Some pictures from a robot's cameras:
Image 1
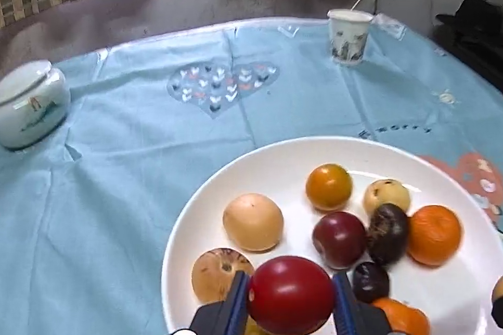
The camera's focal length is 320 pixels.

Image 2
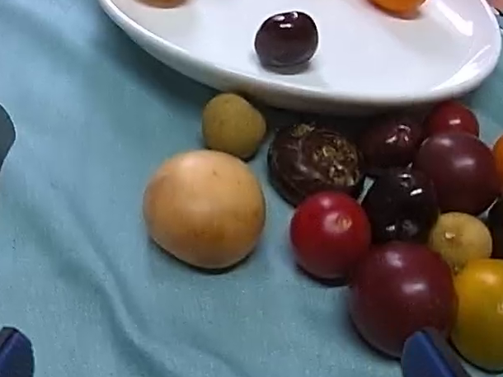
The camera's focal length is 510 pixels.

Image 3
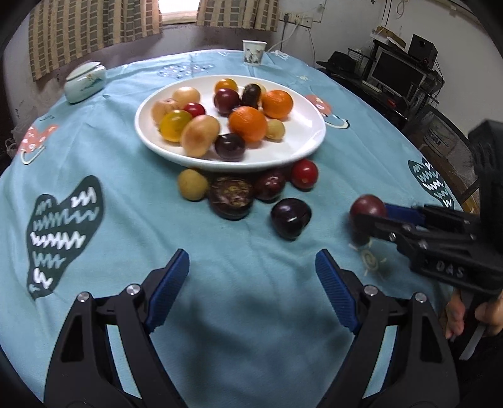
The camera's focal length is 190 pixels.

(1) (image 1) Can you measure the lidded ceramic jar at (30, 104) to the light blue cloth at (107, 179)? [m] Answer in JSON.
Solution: {"answer_m": 0.177}
